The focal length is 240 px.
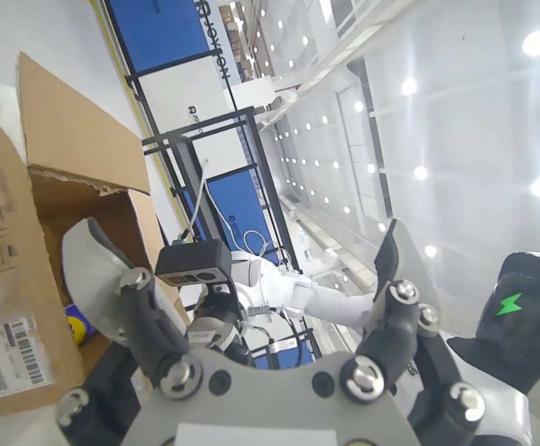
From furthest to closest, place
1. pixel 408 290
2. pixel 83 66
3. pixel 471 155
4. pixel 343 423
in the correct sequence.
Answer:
pixel 471 155, pixel 83 66, pixel 408 290, pixel 343 423

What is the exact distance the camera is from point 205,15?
2.622m

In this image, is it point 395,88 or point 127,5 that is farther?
point 395,88

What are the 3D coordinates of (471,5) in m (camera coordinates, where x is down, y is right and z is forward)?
(-2.993, 2.786, 2.875)

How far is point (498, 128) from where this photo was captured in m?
3.230

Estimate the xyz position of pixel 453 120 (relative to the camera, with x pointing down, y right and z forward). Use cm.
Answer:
(-164.4, 295.9, 366.6)

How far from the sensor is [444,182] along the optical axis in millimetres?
4164

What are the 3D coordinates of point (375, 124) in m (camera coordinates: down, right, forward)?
(-2.035, 2.202, 4.875)

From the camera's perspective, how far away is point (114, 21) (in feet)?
8.081

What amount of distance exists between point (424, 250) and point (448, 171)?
1.744 m

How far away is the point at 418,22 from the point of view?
11.482 feet

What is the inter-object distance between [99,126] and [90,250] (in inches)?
14.51

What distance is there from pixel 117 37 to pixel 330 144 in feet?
16.139

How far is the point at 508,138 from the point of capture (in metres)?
3.171

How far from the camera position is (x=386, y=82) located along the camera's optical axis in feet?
14.163

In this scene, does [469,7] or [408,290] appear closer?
[408,290]

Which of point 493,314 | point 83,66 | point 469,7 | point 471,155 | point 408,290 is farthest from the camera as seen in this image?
point 471,155

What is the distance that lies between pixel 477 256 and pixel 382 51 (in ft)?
13.340

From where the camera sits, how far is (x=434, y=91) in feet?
12.244

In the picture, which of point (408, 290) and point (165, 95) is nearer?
point (408, 290)

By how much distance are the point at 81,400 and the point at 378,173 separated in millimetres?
5800

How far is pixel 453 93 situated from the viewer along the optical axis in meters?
3.527

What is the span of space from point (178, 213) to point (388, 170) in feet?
13.937
